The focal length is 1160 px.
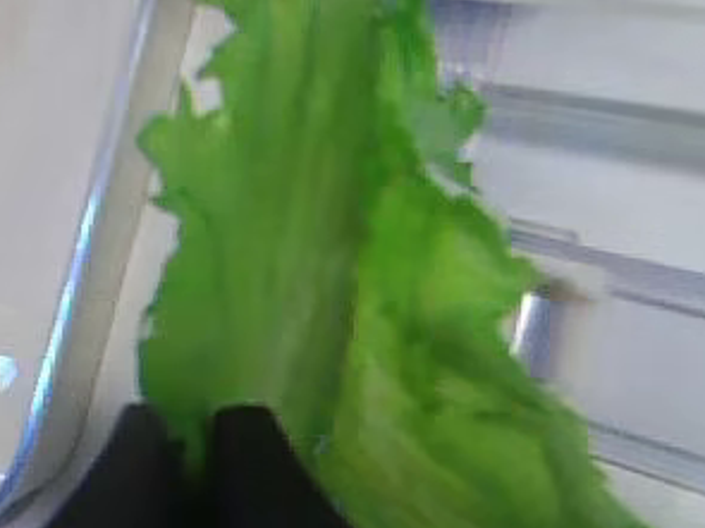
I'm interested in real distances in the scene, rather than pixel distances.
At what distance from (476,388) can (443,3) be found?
11.5 cm

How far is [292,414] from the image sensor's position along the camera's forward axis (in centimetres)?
13.5

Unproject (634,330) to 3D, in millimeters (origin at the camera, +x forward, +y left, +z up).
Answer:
(205, -47, -11)

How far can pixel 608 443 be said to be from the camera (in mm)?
205

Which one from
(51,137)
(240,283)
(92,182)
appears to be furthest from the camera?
(51,137)

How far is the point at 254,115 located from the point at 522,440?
46 mm

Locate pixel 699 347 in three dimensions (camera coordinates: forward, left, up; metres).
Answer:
(0.201, -0.056, -0.014)

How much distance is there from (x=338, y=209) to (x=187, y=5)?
13.1cm

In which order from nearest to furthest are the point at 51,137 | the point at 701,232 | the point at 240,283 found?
the point at 240,283 → the point at 701,232 → the point at 51,137

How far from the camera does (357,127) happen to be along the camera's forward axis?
0.137m

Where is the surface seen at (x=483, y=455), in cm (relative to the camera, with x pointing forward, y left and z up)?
(13.4, -1.4, -2.1)

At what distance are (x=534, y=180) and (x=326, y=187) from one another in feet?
0.294

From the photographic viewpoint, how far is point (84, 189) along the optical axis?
0.845 feet

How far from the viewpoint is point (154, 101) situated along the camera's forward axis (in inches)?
9.79

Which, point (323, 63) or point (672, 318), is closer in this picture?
point (323, 63)

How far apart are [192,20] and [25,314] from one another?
77mm

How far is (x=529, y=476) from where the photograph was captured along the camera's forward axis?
13.3 cm

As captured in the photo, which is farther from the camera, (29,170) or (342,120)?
(29,170)

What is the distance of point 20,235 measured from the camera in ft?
0.868

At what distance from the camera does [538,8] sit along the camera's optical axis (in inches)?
8.64

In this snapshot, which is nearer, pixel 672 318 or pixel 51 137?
pixel 672 318

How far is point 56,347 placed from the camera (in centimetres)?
23.7

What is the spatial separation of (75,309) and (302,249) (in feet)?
0.393
